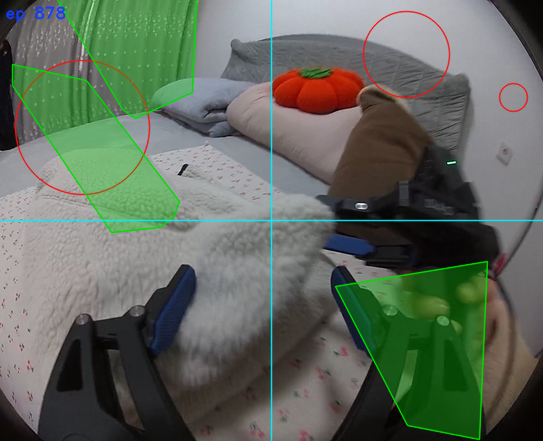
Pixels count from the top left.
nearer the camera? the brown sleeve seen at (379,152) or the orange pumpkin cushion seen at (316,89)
The brown sleeve
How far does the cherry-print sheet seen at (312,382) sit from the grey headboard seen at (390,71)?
120.2 centimeters
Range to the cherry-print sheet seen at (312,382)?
13.3 centimeters
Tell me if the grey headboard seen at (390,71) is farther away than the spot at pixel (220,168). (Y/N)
Y
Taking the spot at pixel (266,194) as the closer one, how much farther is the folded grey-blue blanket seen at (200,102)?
31.6 centimeters
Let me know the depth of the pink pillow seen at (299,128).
59.6 centimeters
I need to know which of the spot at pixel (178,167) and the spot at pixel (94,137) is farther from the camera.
The spot at pixel (94,137)
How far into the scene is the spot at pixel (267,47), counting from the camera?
115.4 centimeters
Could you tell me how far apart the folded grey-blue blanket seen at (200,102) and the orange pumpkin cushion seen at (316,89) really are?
44.7 centimeters
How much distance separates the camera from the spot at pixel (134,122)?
86.2 centimeters
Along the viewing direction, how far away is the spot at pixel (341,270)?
10.6 centimeters
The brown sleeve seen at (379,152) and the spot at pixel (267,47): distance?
136.2 centimeters
